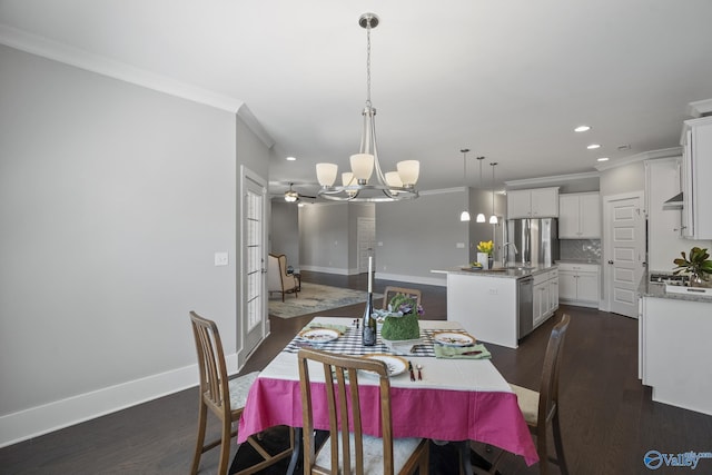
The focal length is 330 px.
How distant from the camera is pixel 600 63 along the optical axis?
243 cm

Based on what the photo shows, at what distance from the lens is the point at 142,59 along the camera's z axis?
2379 mm

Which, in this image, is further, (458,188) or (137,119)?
(458,188)

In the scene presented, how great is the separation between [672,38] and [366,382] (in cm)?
287

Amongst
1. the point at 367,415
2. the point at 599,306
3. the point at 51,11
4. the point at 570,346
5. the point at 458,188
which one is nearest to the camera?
the point at 367,415

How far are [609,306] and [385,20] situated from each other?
6.20 meters

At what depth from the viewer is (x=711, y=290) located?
2553 millimetres

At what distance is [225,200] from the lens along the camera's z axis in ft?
10.1

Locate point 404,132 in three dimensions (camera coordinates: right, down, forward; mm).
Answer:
(596, -1289, 4023)

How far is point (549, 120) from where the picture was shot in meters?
3.61

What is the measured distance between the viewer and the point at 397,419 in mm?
1400

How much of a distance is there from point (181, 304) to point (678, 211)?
6.21 m

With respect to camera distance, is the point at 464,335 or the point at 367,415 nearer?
the point at 367,415

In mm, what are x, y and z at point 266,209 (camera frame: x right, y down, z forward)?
(-1127, -350, 4109)

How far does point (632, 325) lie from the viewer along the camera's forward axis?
4887 millimetres

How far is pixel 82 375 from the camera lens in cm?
237

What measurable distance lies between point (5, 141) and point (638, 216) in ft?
24.1

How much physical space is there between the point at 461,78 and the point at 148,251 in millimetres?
2900

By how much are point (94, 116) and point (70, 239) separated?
923mm

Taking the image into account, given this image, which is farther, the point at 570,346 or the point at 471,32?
the point at 570,346

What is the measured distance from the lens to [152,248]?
2.67 meters

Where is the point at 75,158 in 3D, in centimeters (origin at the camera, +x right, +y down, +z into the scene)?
(-201, -56, 233)

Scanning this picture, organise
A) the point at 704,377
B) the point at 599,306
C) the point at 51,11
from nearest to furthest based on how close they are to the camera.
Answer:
the point at 51,11 → the point at 704,377 → the point at 599,306
